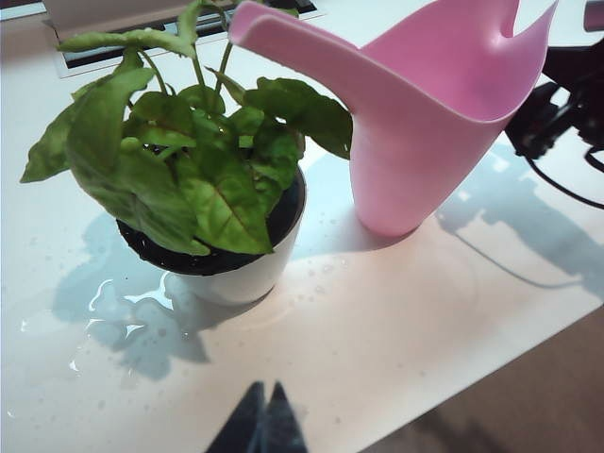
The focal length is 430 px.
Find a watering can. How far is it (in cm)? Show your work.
Location: (464, 92)
Endpoints: (392, 28), (393, 236)
Size in pixels = sqrt((393 - 392)^2 + (236 - 28)^2) = 208 px
True size: about 20.0 cm
Depth = focal length * true size / size in pixels = 430 * 20.0 / 208 = 41.3 cm
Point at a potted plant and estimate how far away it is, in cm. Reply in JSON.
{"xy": [200, 186], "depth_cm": 22.0}
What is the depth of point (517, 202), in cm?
50.0
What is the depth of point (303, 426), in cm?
35.8
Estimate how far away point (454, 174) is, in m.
0.337
